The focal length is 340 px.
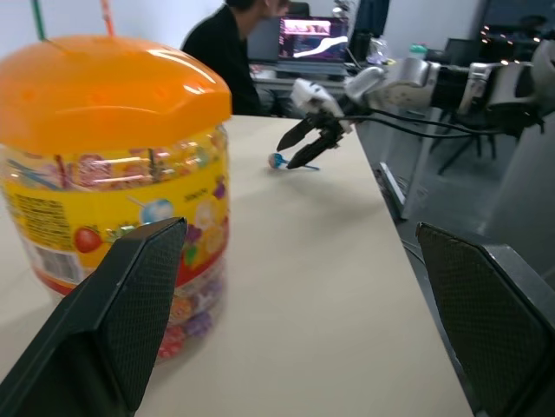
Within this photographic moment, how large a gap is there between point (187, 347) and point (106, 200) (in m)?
0.153

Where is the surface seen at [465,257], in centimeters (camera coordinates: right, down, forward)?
(4.3, 1.1, 7.7)

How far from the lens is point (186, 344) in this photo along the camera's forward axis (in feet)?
0.897

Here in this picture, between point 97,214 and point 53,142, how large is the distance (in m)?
0.042

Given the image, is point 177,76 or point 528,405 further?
point 177,76

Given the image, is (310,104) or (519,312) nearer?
(519,312)

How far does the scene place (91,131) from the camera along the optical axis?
162 millimetres

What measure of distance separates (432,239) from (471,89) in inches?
16.71

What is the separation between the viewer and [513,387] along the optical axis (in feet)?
0.205

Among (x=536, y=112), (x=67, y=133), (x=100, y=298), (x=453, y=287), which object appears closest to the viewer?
(x=100, y=298)

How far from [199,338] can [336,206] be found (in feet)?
0.916

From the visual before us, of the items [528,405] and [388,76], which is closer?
[528,405]

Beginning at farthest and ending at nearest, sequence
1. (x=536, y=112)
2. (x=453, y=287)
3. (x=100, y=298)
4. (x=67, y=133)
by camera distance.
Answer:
(x=536, y=112)
(x=67, y=133)
(x=453, y=287)
(x=100, y=298)

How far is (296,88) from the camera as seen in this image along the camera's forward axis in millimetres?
514

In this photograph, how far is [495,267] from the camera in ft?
0.225

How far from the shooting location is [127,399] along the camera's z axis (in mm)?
66

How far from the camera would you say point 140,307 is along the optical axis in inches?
2.73

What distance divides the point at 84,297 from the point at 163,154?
134 millimetres

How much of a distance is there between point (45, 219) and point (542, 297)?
209mm

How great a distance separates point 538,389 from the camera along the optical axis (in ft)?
0.198

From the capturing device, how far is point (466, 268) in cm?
7.7

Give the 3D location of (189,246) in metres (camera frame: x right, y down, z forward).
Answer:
(-0.055, 0.023, 0.221)

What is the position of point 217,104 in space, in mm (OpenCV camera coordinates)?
(-35, -63, 204)
